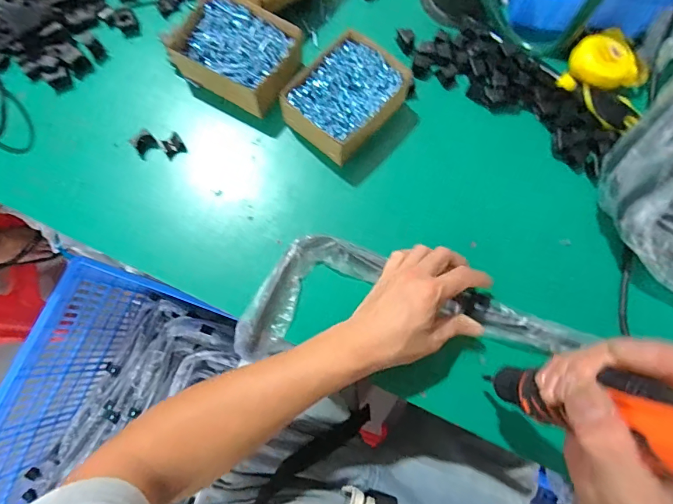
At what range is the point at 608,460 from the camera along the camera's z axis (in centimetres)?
20.4

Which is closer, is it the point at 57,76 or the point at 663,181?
the point at 663,181

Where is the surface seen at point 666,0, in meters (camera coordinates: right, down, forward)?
(0.386, -0.296, 0.472)

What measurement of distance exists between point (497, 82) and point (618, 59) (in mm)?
141

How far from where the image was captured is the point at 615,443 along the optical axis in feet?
0.666

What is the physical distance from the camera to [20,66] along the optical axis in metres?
0.490

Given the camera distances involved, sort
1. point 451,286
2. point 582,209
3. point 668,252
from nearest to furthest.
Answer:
point 451,286, point 668,252, point 582,209

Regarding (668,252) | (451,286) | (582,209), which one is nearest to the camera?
(451,286)

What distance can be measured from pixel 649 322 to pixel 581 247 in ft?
0.436

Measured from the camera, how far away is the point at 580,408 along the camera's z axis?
208mm

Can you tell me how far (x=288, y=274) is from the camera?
429mm

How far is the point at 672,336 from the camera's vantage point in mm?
473

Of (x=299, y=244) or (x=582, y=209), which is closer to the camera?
(x=299, y=244)

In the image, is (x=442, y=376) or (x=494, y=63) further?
(x=494, y=63)

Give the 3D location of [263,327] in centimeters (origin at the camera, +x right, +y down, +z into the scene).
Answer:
(-8.0, 8.3, 42.0)

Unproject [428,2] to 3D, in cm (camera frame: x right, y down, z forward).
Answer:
(12.3, -33.9, 53.2)

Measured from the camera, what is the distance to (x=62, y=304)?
79.9 cm

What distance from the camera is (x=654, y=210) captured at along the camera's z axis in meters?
0.396

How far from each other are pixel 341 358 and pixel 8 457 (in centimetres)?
90.7

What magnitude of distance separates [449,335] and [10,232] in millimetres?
1127

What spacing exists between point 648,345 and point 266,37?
0.474m

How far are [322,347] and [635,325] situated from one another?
400mm

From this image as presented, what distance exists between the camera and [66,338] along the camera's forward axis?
85.0 cm
